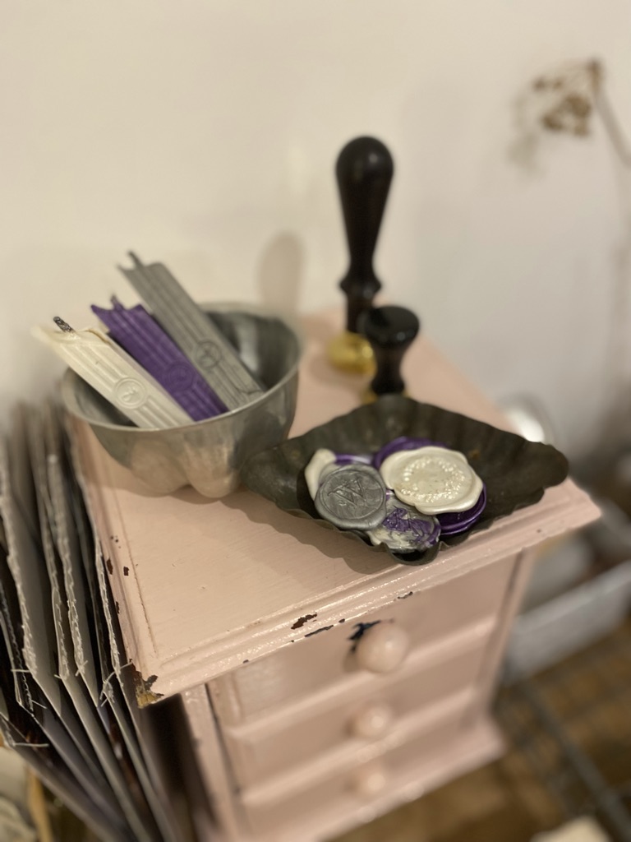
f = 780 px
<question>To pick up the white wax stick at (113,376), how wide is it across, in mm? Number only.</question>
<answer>16</answer>
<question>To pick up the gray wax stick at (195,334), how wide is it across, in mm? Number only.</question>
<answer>15</answer>
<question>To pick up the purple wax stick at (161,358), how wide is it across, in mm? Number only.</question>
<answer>14</answer>
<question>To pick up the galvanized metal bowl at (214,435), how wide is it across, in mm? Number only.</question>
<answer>73</answer>
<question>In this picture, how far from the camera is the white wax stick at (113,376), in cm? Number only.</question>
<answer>25.9</answer>
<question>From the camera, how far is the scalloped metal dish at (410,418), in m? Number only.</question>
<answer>0.305</answer>
